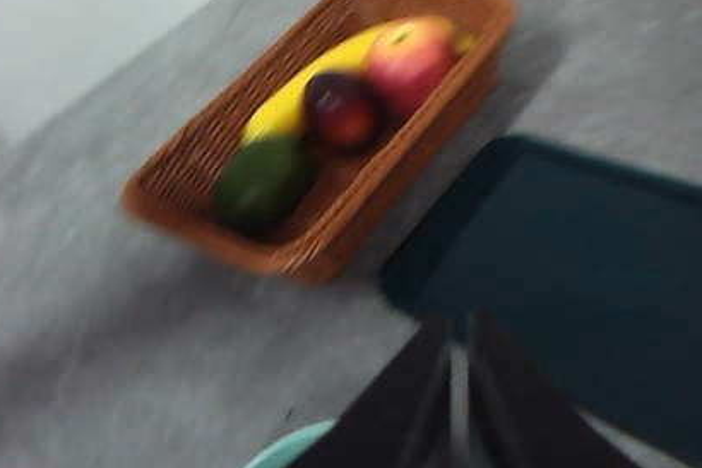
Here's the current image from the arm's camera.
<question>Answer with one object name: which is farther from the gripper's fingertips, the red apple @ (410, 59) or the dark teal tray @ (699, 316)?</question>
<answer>the red apple</answer>
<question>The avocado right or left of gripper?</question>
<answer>left</answer>
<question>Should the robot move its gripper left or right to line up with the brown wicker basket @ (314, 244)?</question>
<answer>left</answer>
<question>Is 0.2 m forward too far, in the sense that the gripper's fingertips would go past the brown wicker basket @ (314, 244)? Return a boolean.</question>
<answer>false</answer>
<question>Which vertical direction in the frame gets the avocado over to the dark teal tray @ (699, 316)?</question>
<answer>down</answer>
